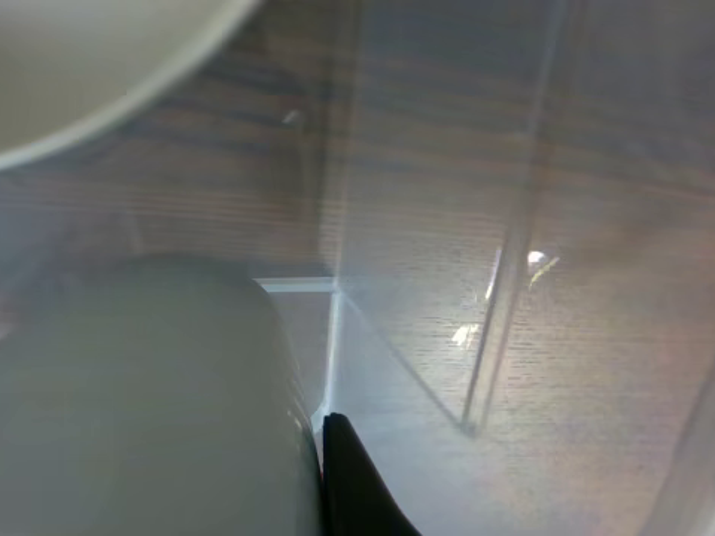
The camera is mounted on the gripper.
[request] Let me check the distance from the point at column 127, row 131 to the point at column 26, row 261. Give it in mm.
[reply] It comes to 59 millimetres.
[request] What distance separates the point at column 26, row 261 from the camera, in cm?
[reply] It's roughly 15.9 centimetres from the lens.
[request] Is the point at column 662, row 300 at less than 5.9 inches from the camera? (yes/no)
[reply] no
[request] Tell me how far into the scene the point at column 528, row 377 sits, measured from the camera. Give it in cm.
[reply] Close to 23.7 centimetres.
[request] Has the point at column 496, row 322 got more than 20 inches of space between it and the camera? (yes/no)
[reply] no
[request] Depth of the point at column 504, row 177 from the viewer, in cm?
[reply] Depth: 19.4 centimetres.
